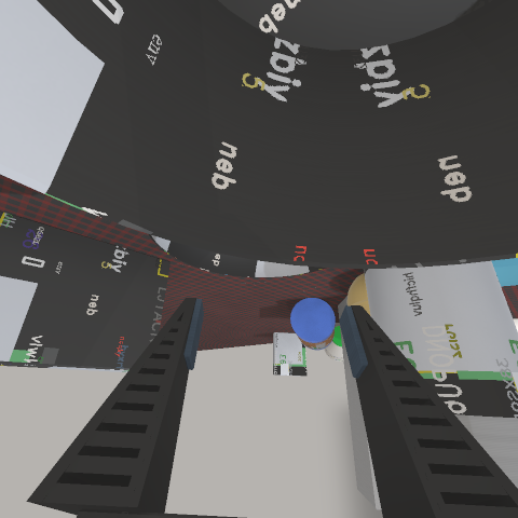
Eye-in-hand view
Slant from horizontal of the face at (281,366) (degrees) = 90
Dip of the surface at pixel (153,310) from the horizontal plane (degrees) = 90
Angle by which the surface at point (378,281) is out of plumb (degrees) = 0
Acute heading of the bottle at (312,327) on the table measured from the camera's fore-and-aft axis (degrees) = 13
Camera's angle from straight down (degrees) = 65
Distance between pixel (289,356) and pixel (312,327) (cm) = 25.2
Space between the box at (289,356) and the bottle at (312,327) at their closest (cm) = 13.0
